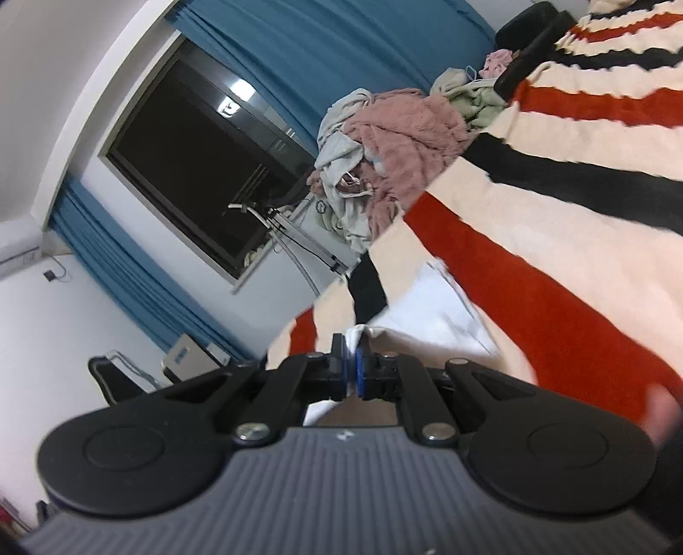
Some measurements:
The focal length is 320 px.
3D dist point <438, 125> to point <498, 245> (feet)	3.1
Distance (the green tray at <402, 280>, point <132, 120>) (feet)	no green tray visible
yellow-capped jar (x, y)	no yellow-capped jar visible
depth to the metal stand (feet)	5.3
